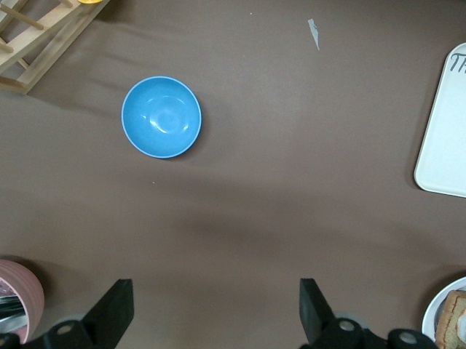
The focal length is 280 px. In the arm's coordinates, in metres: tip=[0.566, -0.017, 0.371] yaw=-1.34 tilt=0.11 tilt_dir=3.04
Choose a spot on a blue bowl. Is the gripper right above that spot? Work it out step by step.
Blue bowl: pixel (161, 117)
Going straight down, the gripper lands at: (236, 172)
Offset right in the image ≈ -0.134 m
Offset up in the image ≈ 0.104 m
Image right, in the arm's axes = (cos(yaw), sin(yaw)) = (cos(-1.34), sin(-1.34)) = (0.229, -0.973)
Image up, in the arm's axes = (-sin(yaw), cos(yaw)) = (0.973, 0.229)
Move = offset right × image right + offset up × image up = -0.134 × (0.229, -0.973) + 0.104 × (0.973, 0.229) = (0.071, 0.154) m
New position = tip + move = (0.566, -0.017) + (0.071, 0.154) = (0.637, 0.137) m
Length of the move = √(0.071² + 0.154²) = 0.170 m
Lined up (within 0.02 m)? 0.170 ≥ 0.02, so no
